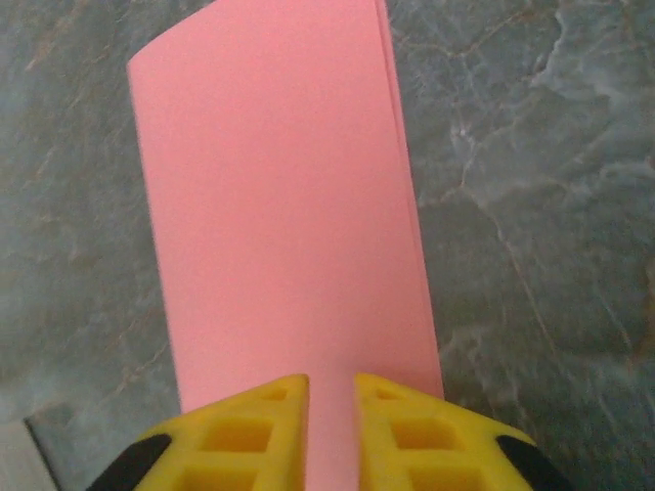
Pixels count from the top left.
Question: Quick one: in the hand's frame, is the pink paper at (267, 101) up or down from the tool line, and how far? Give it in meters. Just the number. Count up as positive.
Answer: 0.059

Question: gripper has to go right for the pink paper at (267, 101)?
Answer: no

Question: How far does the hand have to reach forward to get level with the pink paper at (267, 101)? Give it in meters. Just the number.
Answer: 0.049

